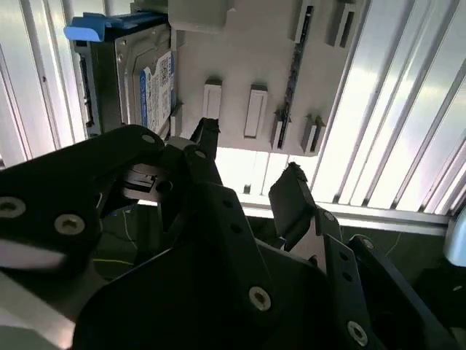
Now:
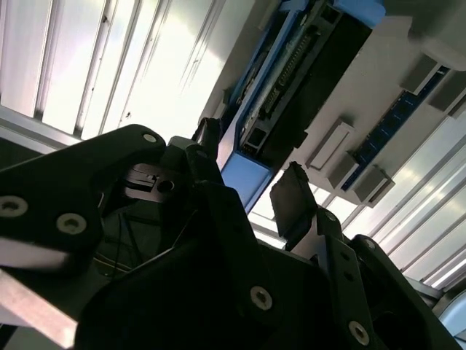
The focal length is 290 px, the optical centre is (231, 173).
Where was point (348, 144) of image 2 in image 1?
[270, 106]
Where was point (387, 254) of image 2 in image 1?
[370, 193]
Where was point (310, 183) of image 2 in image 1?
[257, 151]
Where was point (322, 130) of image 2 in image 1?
[242, 102]
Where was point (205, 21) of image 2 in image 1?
hidden
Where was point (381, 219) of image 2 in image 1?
[346, 163]
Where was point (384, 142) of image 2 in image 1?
[292, 94]
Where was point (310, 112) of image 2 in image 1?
[115, 110]
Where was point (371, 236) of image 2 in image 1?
[344, 181]
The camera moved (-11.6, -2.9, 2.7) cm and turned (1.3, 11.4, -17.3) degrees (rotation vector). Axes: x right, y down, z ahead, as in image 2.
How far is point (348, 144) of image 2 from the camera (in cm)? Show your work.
In image 1: (270, 106)
Lens distortion: small
With the camera's turn undone = (270, 106) rotated by (-1.3, -11.4, 17.3) degrees = (230, 119)
Shift in x = 230 - 348 = -118 px
Pixels from centre = 230 - 231 = -1 px
Depth = (focal length · move right - pixels from centre · move ahead) / shift = (290 · (-11.6) - (-1) · 2.7) / (-118) = (-3364 - (-2.7)) / (-118) = -3361.3 / (-118) = 28.5 cm
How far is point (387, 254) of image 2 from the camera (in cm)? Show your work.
In image 1: (370, 193)
Lens distortion: small
With the camera's turn undone = (370, 193) rotated by (-1.3, -11.4, 17.3) degrees = (293, 228)
Shift in x = 293 - 387 = -94 px
Pixels from centre = 293 - 231 = 62 px
Depth = (focal length · move right - pixels from centre · move ahead) / shift = (290 · (-11.6) - 62 · 2.7) / (-94) = (-3364 - 167.4) / (-94) = -3531.4 / (-94) = 37.6 cm
